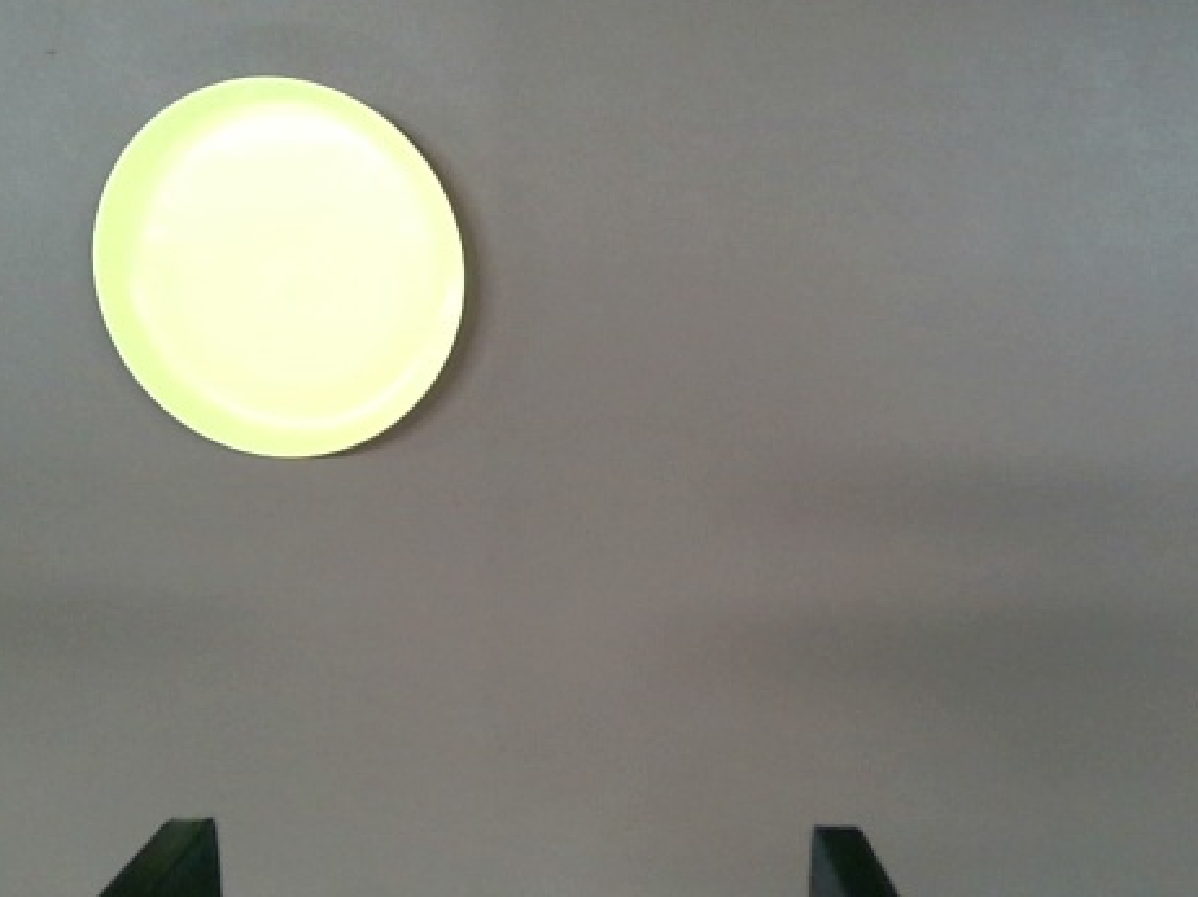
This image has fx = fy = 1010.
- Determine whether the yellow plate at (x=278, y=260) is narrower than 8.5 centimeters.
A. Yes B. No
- B
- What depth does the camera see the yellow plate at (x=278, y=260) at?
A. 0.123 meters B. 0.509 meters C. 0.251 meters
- B
